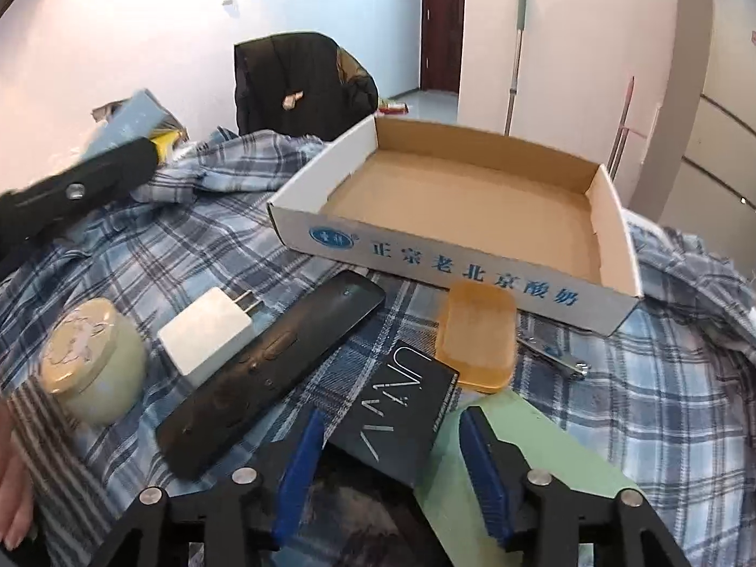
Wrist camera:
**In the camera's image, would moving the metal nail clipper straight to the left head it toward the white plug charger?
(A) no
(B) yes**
(B)

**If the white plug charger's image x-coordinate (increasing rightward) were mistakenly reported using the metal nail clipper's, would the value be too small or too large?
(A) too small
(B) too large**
(B)

